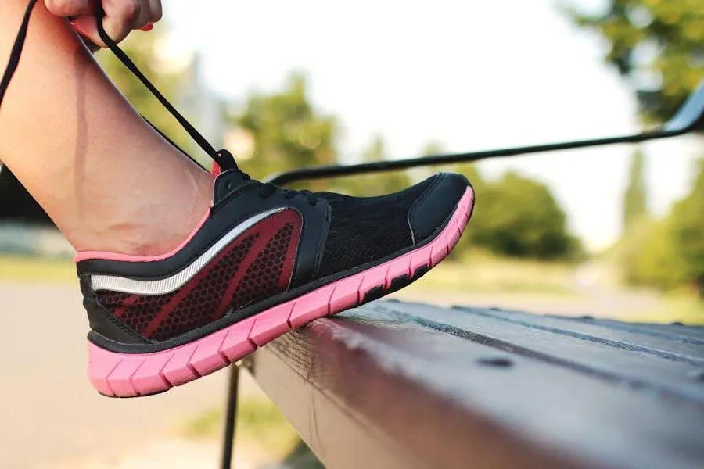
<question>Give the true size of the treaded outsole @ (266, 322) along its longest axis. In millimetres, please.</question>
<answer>253</answer>
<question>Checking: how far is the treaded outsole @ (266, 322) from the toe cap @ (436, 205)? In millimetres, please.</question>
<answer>144</answer>
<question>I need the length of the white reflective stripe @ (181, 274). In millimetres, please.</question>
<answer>130</answer>
